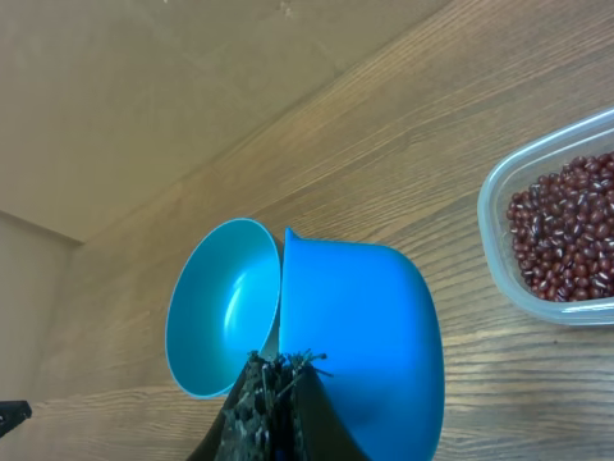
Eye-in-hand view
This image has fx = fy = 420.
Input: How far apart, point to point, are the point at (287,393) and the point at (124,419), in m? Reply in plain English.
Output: approx 0.634 meters
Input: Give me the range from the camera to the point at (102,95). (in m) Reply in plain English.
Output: Maybe 0.596 meters.
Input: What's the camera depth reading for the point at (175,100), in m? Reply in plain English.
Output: I'd say 0.606 meters.
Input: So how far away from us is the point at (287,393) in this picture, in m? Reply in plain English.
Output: 0.076 meters, roughly.
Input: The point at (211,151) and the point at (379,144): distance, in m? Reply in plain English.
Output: I'd say 0.344 meters.
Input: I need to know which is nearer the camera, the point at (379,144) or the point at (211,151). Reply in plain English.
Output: Should be the point at (379,144).
